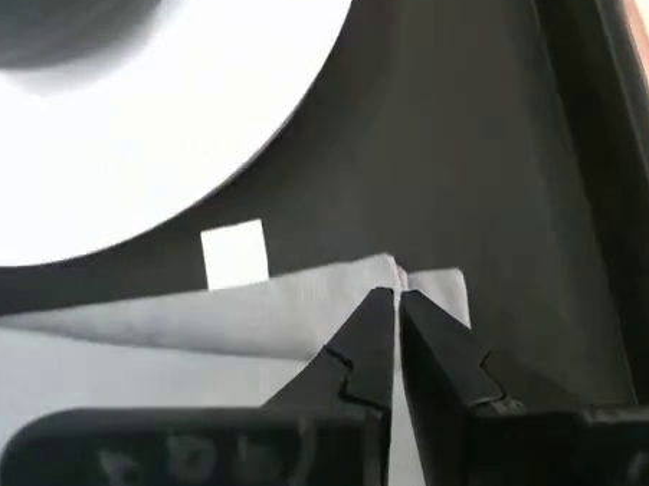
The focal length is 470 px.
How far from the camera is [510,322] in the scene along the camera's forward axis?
154 millimetres

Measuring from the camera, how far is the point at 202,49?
200 mm

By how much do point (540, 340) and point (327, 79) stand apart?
128 millimetres

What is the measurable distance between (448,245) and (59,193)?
0.157 m

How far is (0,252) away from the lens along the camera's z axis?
0.186 meters

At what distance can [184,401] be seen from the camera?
175 mm

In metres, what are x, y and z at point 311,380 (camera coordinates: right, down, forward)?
(-0.002, 0.019, 0.066)

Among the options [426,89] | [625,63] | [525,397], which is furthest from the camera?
[426,89]

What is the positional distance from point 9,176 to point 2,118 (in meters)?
0.031

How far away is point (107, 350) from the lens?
0.608 ft

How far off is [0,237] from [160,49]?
100 mm

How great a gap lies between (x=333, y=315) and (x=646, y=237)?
10.6cm

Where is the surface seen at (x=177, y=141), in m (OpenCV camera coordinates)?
(-0.058, -0.040, 0.190)

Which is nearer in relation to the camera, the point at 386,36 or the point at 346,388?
the point at 346,388

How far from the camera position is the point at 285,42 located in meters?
0.181

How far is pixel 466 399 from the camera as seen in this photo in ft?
0.197

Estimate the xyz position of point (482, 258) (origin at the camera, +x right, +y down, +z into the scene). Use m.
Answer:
(0.056, 0.005, 0.161)

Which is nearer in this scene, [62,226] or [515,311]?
[515,311]

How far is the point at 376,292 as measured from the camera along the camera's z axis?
102 millimetres

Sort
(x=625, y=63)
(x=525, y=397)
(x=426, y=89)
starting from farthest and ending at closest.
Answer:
(x=426, y=89), (x=625, y=63), (x=525, y=397)

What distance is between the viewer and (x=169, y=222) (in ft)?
0.636
